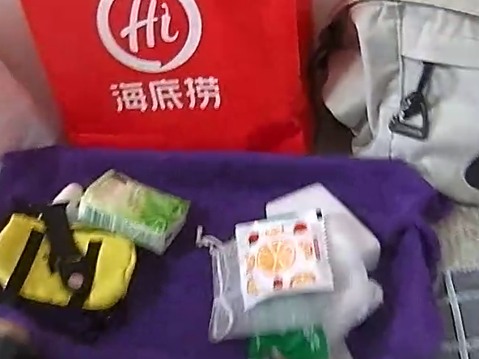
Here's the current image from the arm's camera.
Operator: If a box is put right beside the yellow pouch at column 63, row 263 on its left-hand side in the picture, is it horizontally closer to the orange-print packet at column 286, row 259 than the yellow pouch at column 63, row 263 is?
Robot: no
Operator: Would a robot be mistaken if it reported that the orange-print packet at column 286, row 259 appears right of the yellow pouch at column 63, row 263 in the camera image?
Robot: no
